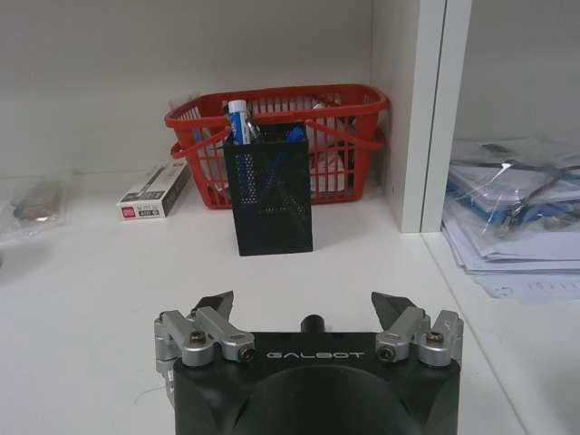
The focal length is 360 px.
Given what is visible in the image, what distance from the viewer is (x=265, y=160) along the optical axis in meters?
0.296

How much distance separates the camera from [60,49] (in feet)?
1.685

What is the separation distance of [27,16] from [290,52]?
0.373 meters

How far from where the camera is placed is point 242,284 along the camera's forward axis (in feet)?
1.004

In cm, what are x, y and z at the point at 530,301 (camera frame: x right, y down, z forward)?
(17.9, 5.9, 25.7)

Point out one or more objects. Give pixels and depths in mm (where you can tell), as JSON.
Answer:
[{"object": "blue pen", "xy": [239, 122], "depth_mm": 331}, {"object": "black mesh pen holder", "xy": [273, 199]}]

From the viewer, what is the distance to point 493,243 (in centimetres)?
30.6

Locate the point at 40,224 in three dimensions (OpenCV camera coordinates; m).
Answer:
(-0.300, 0.004, 0.430)

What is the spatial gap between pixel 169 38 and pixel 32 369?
1.447 ft

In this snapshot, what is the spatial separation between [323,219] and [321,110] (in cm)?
11.6

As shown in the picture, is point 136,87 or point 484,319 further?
point 136,87

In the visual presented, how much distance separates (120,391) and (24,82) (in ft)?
1.773

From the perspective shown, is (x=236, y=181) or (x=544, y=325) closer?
(x=544, y=325)

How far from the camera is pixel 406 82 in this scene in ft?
1.023

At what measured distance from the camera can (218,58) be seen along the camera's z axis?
50.6 cm

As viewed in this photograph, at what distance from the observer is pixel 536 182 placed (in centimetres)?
32.9

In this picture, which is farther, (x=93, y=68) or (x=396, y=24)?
(x=93, y=68)

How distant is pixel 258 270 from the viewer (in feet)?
1.056
